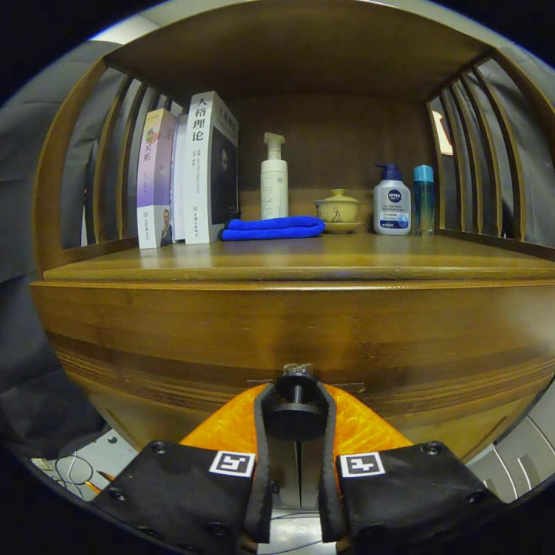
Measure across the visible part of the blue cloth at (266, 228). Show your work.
Actual size: about 13.4 cm
Edge pixels: (222, 230), (324, 226)
Apparent size = sqrt((324 - 222)^2 + (230 - 226)^2) = 102 px
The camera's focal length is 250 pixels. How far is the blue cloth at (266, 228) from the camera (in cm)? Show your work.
Distance from the camera = focal length * actual size / apparent size = 250 * 13.4 / 102 = 32.8 cm
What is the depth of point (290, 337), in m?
0.151
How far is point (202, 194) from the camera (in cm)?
28.0
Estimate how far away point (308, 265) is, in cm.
15.8
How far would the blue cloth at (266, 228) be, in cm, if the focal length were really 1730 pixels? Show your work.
Distance from the camera = focal length * actual size / apparent size = 1730 * 13.4 / 102 = 227.3 cm
